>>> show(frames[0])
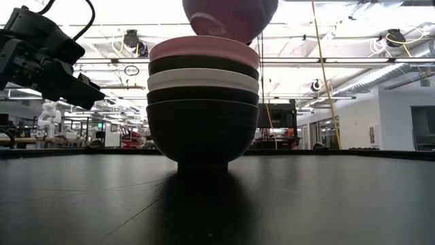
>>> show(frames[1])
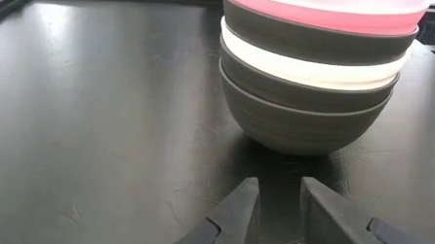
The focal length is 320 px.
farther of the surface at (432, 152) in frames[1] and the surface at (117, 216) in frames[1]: surface at (432, 152) in frames[1]
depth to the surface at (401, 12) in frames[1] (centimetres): 17.9
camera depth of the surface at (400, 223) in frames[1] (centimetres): 22.6
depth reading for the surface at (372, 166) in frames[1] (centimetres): 27.9
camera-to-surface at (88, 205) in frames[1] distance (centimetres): 23.9
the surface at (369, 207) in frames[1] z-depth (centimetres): 23.9
